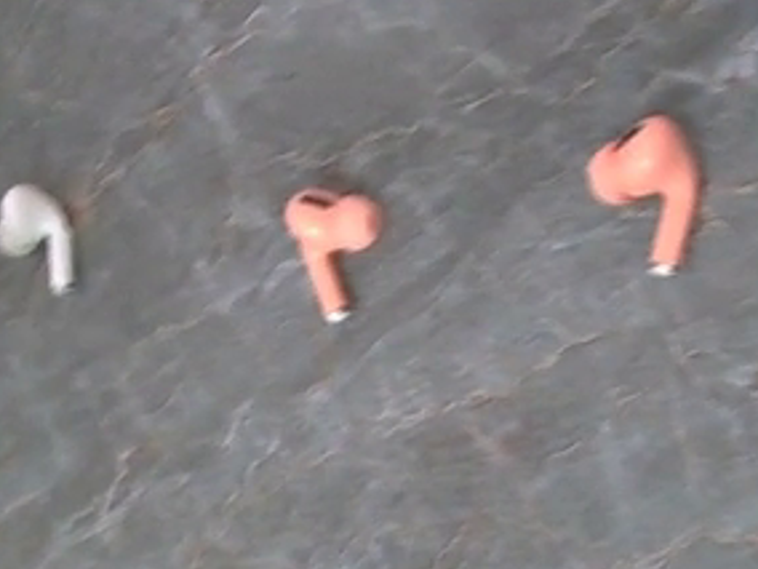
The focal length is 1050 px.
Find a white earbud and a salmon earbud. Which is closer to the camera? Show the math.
White earbud: pixel (28, 223), depth ≈ 30.5 cm
Salmon earbud: pixel (652, 161), depth ≈ 21.7 cm
Comparison: 21.7 < 30.5
Answer: salmon earbud
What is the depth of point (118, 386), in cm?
30.8
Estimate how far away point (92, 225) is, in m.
0.308
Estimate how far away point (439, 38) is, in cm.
25.2
